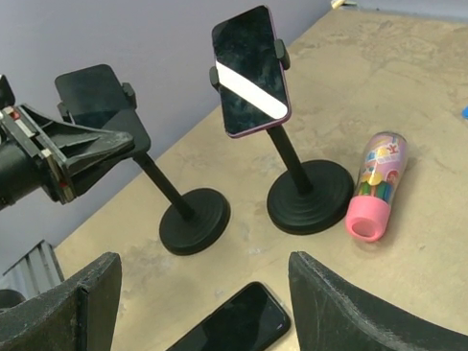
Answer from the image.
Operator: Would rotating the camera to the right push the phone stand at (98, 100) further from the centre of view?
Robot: Yes.
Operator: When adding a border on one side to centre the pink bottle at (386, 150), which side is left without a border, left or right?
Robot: Left.
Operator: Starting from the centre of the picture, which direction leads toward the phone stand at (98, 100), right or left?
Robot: Left.
